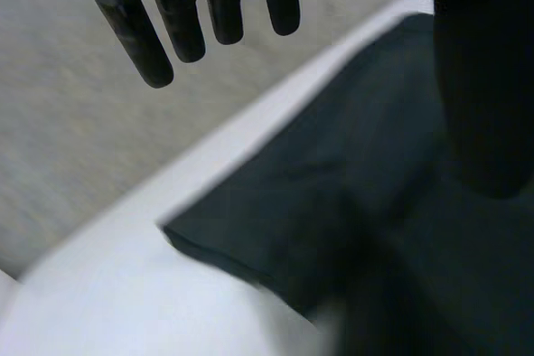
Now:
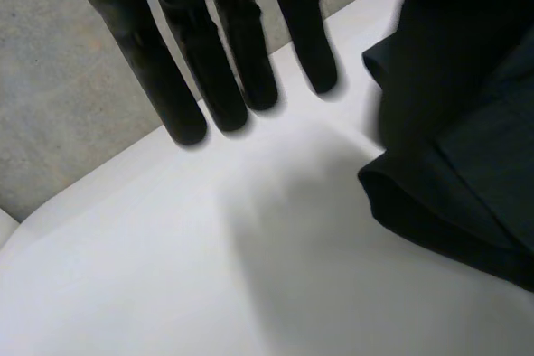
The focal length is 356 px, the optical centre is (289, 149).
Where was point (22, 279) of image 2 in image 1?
[37, 330]
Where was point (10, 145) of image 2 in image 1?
[9, 216]
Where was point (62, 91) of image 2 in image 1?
[57, 168]
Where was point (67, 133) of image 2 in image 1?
[60, 201]
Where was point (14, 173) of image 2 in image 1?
[12, 240]
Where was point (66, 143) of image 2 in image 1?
[59, 210]
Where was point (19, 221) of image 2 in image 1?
[15, 278]
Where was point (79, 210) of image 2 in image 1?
[77, 268]
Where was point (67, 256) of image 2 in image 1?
[76, 307]
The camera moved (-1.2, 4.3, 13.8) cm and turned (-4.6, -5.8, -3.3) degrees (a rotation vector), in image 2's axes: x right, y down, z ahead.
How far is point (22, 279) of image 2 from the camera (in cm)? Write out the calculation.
Same point in image 1: (37, 330)
Lens distortion: small
Without the rotation = (37, 330) rotated by (4.6, 5.8, 3.3) degrees = (87, 273)
Shift in x = 87 − 22 = 65 px
Pixels from centre = 87 − 289 = -202 px
Depth = (focal length × move right − pixels from centre × move ahead) ÷ shift = (356 × (-1.2) − (-202) × 13.8) ÷ 65 = (-427.2 − (-2787.6)) ÷ 65 = 2360.4 ÷ 65 = 36.3 cm
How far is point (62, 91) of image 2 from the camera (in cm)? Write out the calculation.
Same point in image 1: (57, 168)
Lens distortion: small
Without the rotation = (57, 168) rotated by (4.6, 5.8, 3.3) degrees = (105, 127)
Shift in x = 105 − 62 = 43 px
Pixels from centre = 105 − 289 = -184 px
Depth = (focal length × move right − pixels from centre × move ahead) ÷ shift = (356 × (-1.2) − (-184) × 13.8) ÷ 43 = (-427.2 − (-2539.2)) ÷ 43 = 2112 ÷ 43 = 49.1 cm
